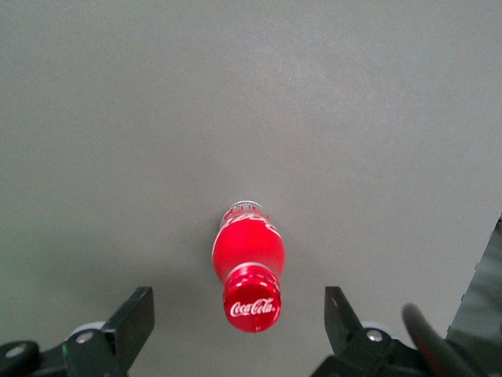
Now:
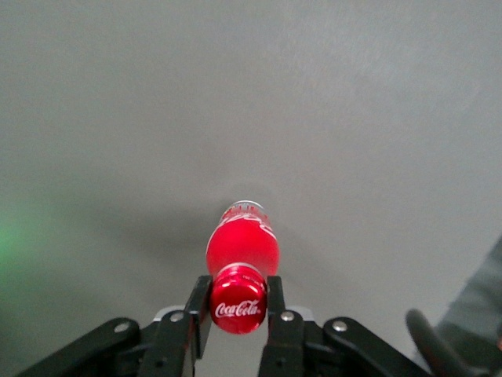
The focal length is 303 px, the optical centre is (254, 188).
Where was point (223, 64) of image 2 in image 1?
[175, 52]
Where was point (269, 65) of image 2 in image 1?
[227, 48]
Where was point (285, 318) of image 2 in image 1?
on the gripper
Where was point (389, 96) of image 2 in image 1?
[362, 70]
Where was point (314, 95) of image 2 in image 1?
[280, 76]
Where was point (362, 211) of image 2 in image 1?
[353, 201]
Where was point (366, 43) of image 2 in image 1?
[329, 16]
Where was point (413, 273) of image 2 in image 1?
[421, 266]
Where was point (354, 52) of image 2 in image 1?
[317, 26]
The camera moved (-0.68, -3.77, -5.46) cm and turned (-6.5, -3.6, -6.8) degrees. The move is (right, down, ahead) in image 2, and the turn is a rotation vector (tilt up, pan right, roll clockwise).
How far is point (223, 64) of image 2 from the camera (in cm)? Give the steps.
Match in image 1: (175, 52)
Lens distortion: small
Without the rotation = (175, 52) rotated by (6.5, 3.6, 6.8) degrees = (210, 3)
Disparity in y = 3 - 64 = -61 px
Pixels from centre = 3 - 188 = -185 px
Depth = (focal length * move down - pixels from centre * move ahead) / disparity = (303 * (-3.77) - (-185) * (-5.46)) / (-61) = (-1142.31 - 1010.1) / (-61) = -2152.41 / (-61) = 35.3 cm
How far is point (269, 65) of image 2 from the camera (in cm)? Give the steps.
Match in image 1: (227, 48)
Lens distortion: small
Without the rotation = (227, 48) rotated by (6.5, 3.6, 6.8) degrees = (265, 3)
Disparity in y = 3 - 65 = -62 px
Pixels from centre = 3 - 188 = -185 px
Depth = (focal length * move down - pixels from centre * move ahead) / disparity = (303 * (-3.77) - (-185) * (-5.46)) / (-62) = (-1142.31 - 1010.1) / (-62) = -2152.41 / (-62) = 34.7 cm
